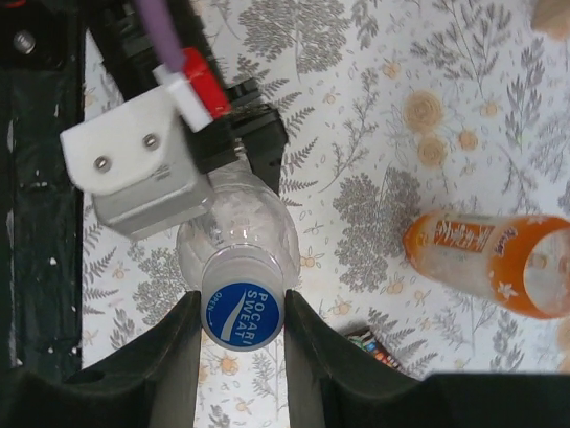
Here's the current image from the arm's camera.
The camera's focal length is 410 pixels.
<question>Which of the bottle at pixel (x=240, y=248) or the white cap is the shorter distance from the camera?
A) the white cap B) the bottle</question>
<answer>A</answer>
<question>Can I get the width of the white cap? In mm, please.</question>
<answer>27 millimetres</answer>
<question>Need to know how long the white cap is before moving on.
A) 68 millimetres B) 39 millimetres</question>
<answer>B</answer>
